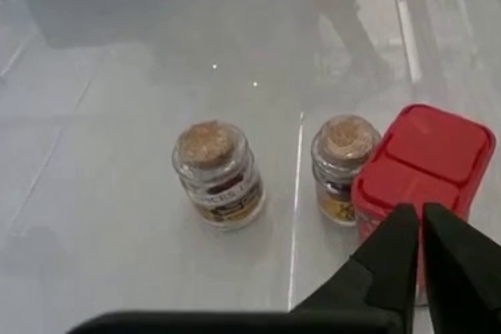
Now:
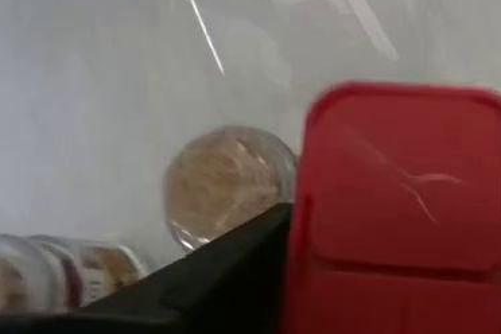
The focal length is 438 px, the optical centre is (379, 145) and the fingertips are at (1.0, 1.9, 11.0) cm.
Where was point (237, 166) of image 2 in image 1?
[358, 129]
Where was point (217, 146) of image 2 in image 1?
[352, 120]
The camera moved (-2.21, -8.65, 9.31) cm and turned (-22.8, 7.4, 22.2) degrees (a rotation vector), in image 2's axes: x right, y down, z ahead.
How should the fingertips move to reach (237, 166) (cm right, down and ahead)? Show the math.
Match in image 1: (358, 129)
Lens distortion: small
With the camera's turn undone = (358, 129) rotated by (22.8, -7.4, -22.2) degrees = (255, -33)
Parallax in y = -33 - 166 = -199 px
Pixels from centre = -33 - 145 = -178 px
Depth = (focal length * move down - pixels from centre * move ahead) / parallax = (438 * (-8.65) - (-178) * 9.31) / (-199) = (-3788.7 - (-1657.18)) / (-199) = -2131.52 / (-199) = 10.7 cm
Right of the camera = (x - centre x) * depth / focal length = (237 - 379) * 10.7 / 438 = -3.5 cm
Down from the camera = (y - centre y) * depth / focal length = (166 - 145) * 10.7 / 438 = 0.5 cm
From the fingertips = (right, down, depth) - fingertips = (-3.5, 0.5, 10.7) - (1.0, 1.9, 11.0) = (-4.5, -1.4, -0.3) cm
Would closing now pinch that exact spot? maybe
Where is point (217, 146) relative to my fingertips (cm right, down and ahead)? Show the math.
Match in image 1: (352, 120)
Lens distortion: small
With the camera's turn undone = (352, 120) rotated by (22.8, -7.4, -22.2) degrees = (244, -41)
Parallax in y = -41 - 146 = -187 px
Pixels from centre = -41 - 145 = -186 px
Depth = (focal length * move down - pixels from centre * move ahead) / parallax = (438 * (-8.65) - (-186) * 9.31) / (-187) = (-3788.7 - (-1731.66)) / (-187) = -2057.04 / (-187) = 11.0 cm
Right of the camera = (x - centre x) * depth / focal length = (217 - 379) * 11.0 / 438 = -4.1 cm
Down from the camera = (y - centre y) * depth / focal length = (146 - 145) * 11.0 / 438 = 0.0 cm
From the fingertips = (right, down, depth) - fingertips = (-4.1, 0.0, 11.0) - (1.0, 1.9, 11.0) = (-5.1, -1.9, 0.0) cm
Would closing now pinch that exact spot? no
